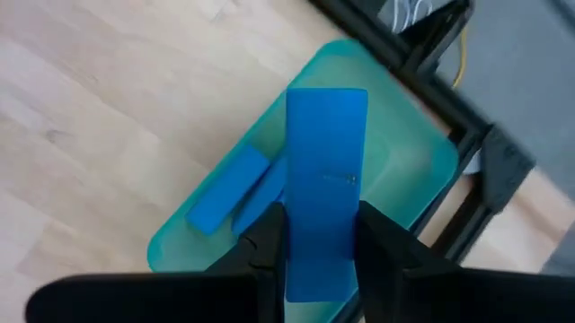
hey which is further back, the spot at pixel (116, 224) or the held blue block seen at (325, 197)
The more distant is the spot at pixel (116, 224).

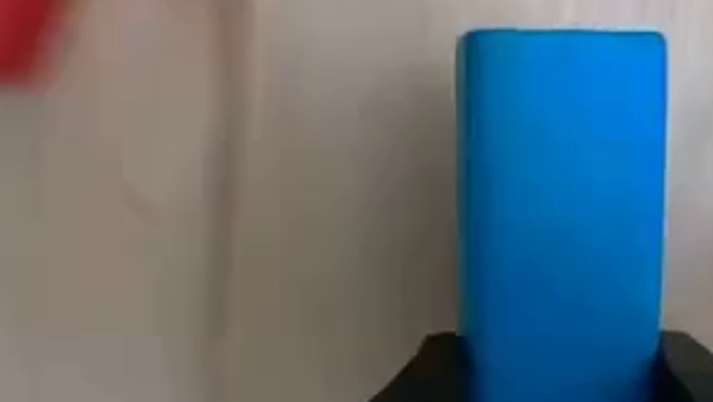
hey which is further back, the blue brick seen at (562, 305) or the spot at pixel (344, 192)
The more distant is the spot at pixel (344, 192).

